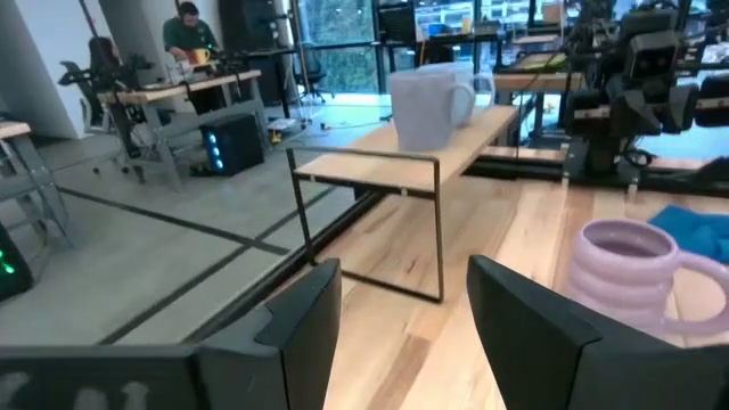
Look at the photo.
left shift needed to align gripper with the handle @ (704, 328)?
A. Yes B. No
B
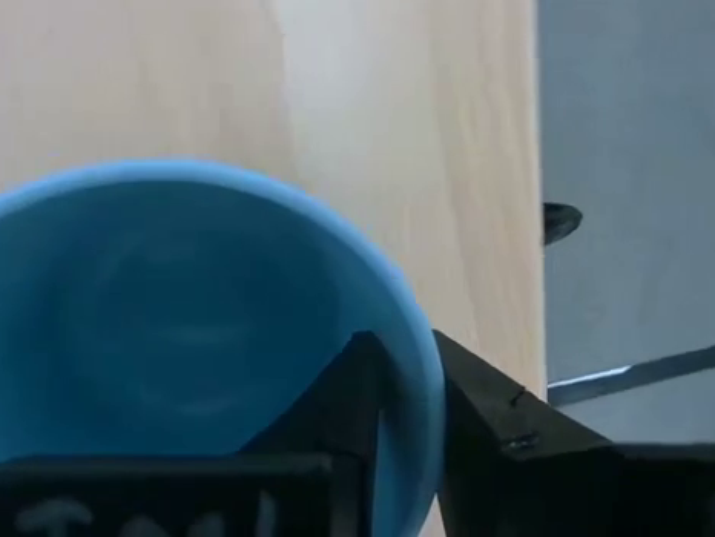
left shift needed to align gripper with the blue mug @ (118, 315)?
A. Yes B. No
A
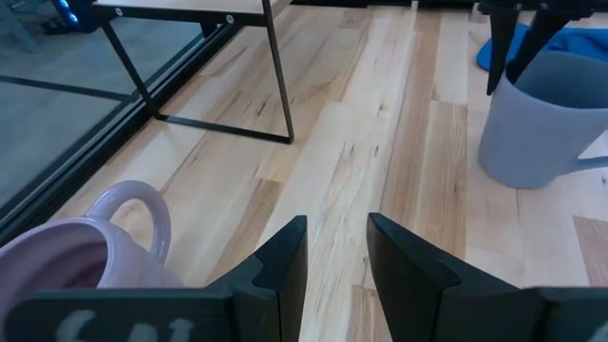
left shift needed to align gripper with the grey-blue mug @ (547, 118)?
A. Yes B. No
B
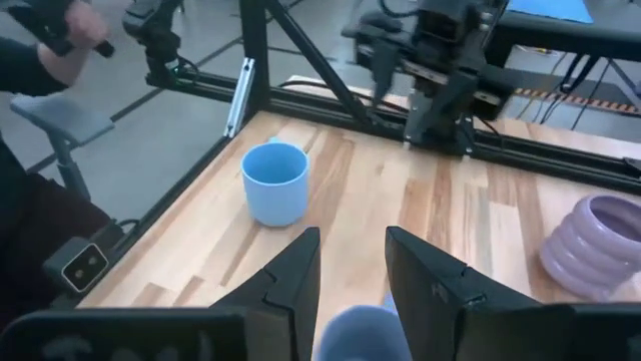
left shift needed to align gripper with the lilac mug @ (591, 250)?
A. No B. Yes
A
